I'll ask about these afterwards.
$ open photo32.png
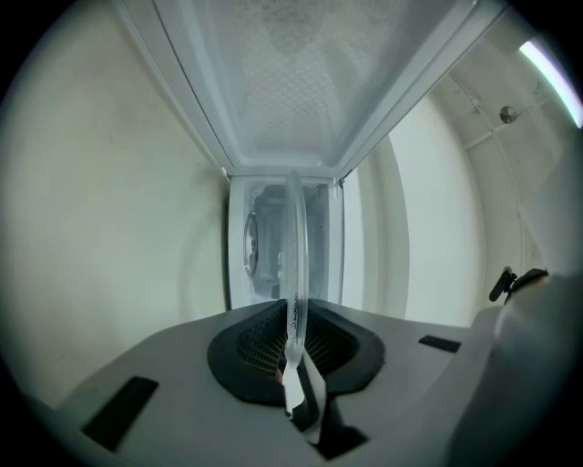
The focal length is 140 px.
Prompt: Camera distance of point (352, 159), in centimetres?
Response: approx. 20.2 cm

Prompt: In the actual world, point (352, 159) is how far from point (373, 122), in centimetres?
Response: approx. 7.8 cm

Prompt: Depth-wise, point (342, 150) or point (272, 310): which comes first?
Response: point (272, 310)

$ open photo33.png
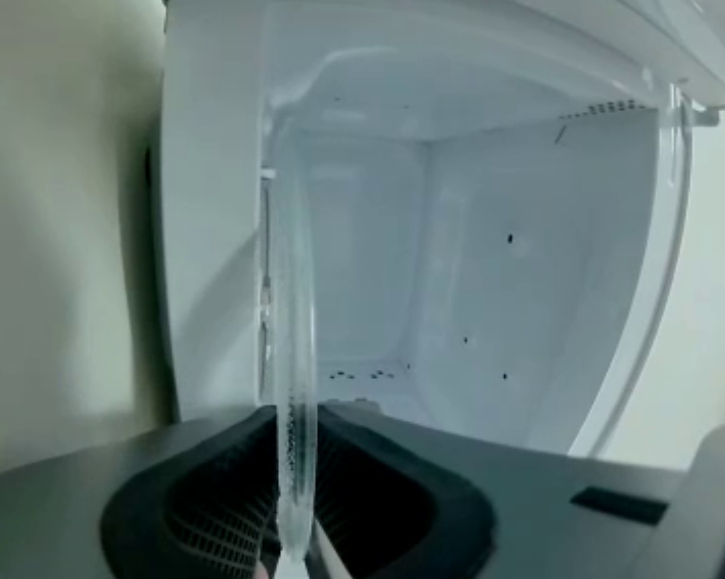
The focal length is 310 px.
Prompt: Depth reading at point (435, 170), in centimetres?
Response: approx. 32.9 cm

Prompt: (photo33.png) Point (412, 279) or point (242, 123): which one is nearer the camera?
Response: point (242, 123)

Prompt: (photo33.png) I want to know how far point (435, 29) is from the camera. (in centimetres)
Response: approx. 10.0 cm

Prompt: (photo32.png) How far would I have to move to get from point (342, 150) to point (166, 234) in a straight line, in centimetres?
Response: approx. 26.0 cm

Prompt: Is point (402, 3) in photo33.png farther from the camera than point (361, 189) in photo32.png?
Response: no

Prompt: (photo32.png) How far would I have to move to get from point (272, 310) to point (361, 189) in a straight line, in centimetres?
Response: approx. 80.6 cm

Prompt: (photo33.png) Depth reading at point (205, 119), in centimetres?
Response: approx. 7.1 cm

